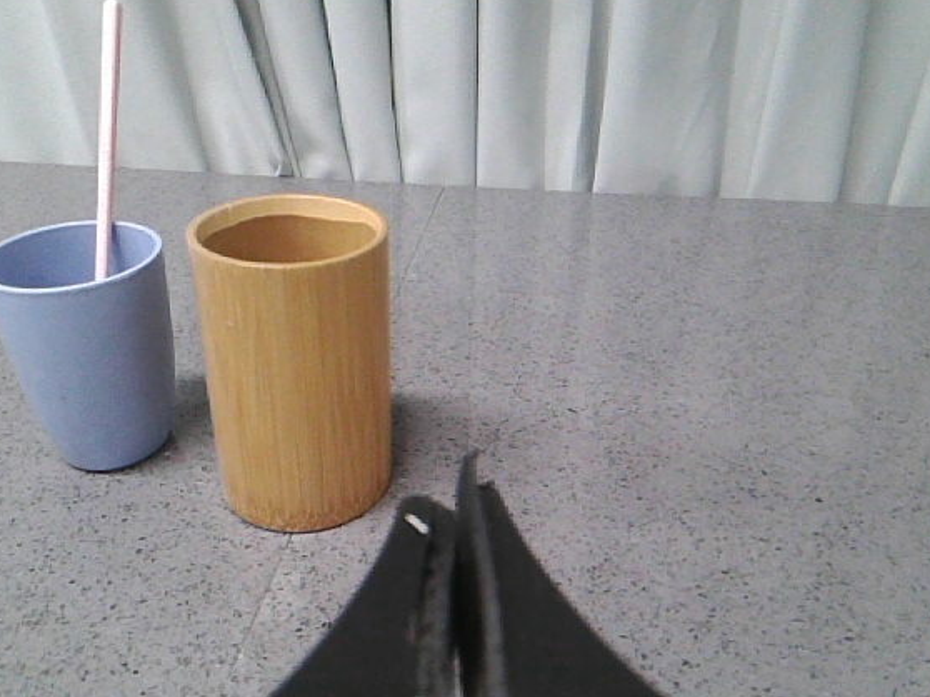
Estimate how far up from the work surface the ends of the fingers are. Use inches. 6.8
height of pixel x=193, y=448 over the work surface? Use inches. 0.0
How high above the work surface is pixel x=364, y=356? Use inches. 3.2
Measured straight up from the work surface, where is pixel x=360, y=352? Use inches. 3.3
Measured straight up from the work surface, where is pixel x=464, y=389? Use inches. 0.0
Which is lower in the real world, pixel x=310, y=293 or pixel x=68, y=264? pixel x=68, y=264
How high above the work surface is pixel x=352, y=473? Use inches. 1.0
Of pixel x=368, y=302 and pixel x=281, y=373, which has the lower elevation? pixel x=281, y=373
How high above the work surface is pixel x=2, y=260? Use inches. 3.9
